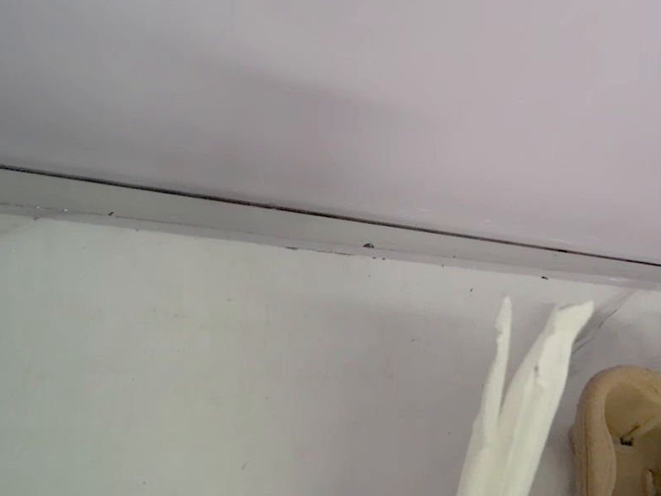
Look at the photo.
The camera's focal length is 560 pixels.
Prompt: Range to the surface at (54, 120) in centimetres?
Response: Approx. 29.7 centimeters.

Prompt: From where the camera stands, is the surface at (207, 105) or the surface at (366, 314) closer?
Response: The surface at (207, 105).

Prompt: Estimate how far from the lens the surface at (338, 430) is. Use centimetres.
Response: Approx. 29.8 centimeters.

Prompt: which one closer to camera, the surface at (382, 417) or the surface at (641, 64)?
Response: The surface at (641, 64).

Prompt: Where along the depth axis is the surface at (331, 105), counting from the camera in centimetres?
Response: Approx. 28.0 centimeters.

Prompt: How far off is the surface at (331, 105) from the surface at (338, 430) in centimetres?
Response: Approx. 15.5 centimeters.

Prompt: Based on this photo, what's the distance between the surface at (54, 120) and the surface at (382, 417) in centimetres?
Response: Approx. 21.6 centimeters.

